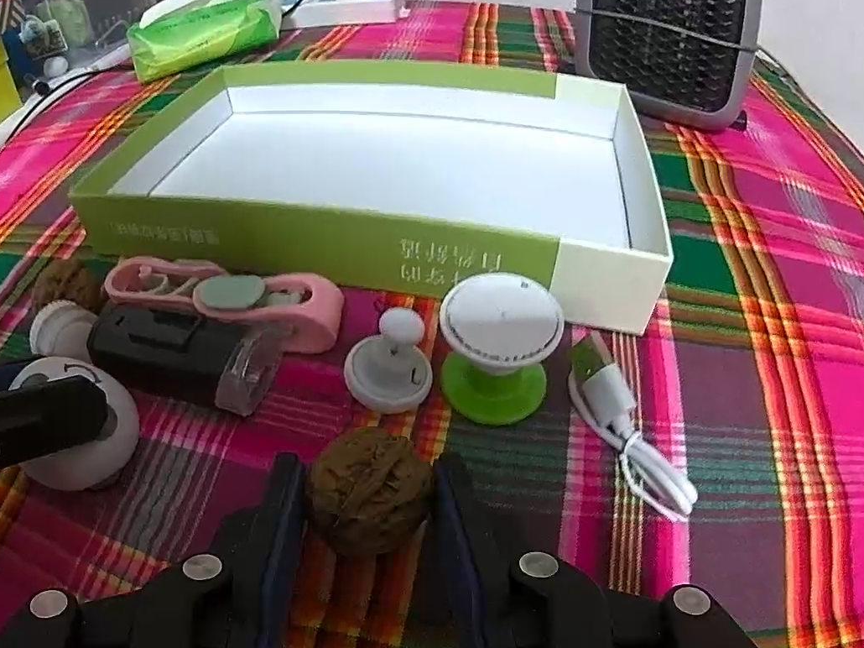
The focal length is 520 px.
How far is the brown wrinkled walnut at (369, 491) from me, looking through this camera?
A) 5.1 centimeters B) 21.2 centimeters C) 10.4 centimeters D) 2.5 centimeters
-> C)
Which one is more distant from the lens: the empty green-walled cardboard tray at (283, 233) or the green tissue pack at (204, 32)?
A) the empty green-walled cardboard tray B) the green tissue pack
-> B)
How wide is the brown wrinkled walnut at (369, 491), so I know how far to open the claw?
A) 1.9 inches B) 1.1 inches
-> B)
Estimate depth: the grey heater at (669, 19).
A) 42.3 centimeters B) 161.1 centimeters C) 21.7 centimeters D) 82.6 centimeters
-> C)
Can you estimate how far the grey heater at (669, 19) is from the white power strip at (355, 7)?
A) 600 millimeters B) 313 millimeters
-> B)
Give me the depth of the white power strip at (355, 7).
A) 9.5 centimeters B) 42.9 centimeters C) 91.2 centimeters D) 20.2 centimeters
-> B)
